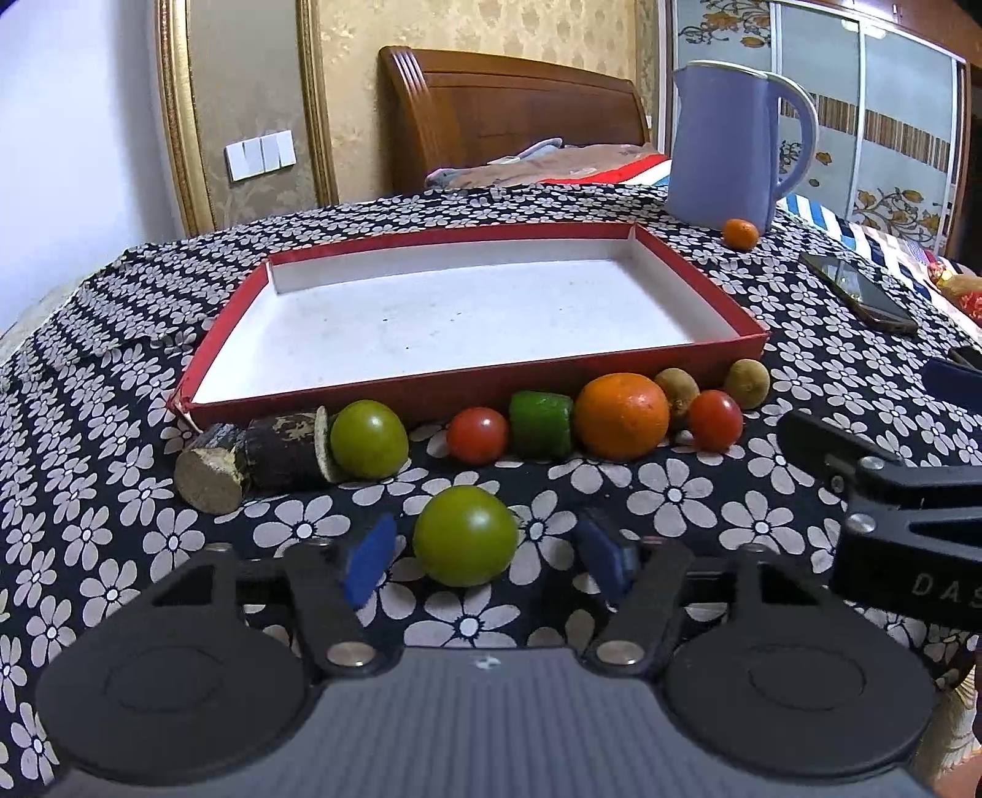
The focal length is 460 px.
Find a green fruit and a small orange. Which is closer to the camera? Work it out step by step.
Green fruit: at (465, 538), depth ≈ 13.9 cm
Small orange: at (622, 411), depth ≈ 19.0 cm
Compare the depths: 13.9 < 19.0
Answer: green fruit
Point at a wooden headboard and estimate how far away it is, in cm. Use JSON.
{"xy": [465, 109], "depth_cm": 122.5}
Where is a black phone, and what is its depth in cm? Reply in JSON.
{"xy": [867, 300], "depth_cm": 33.5}
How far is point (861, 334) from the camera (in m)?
0.294
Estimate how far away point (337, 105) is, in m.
0.987
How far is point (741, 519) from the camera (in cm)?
16.4
